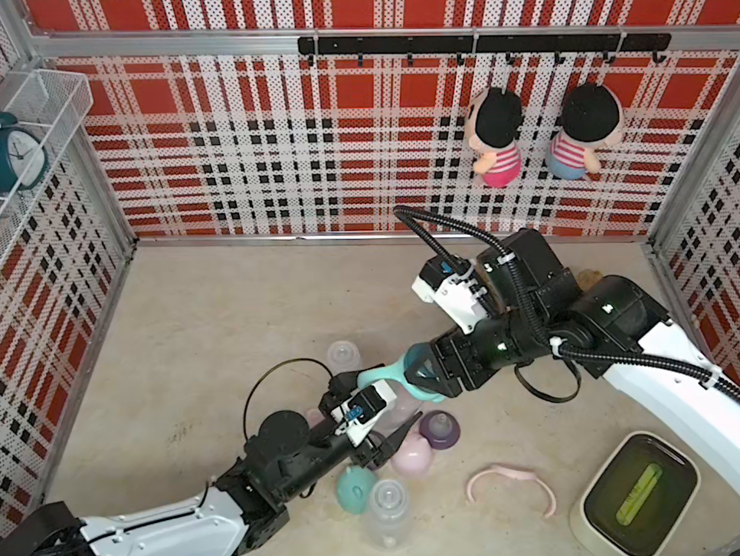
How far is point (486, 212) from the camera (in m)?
1.263
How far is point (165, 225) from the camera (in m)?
1.260
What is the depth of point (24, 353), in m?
0.924
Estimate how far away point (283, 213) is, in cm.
125.9
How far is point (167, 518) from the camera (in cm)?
53.1
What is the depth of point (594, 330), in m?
0.476
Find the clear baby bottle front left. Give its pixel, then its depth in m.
(388, 497), 0.746 m
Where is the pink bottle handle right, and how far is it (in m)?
(512, 472), 0.849 m
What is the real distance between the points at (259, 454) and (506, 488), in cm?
46.7
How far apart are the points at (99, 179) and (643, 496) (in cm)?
112.0
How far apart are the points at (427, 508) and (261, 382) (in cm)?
42.9
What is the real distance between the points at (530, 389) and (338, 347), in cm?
35.6
